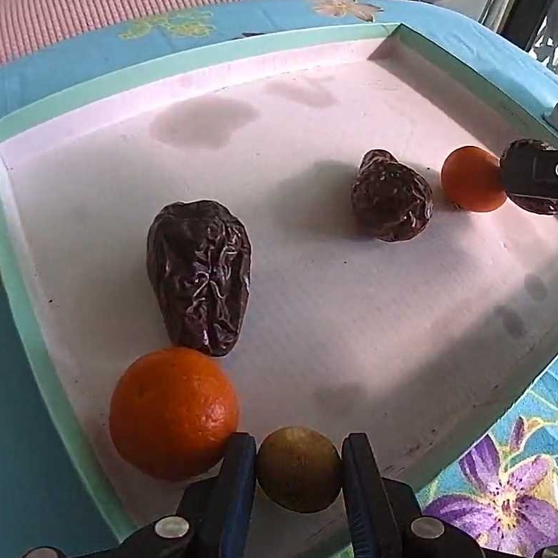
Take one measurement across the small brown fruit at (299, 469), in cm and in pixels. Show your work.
True span ≈ 2.4 cm
Opposite edges: (299, 425), (299, 513)
Span in the image = 513 − 425 = 88 px
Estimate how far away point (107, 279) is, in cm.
16.3
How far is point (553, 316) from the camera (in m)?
0.186
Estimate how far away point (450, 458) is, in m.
0.135
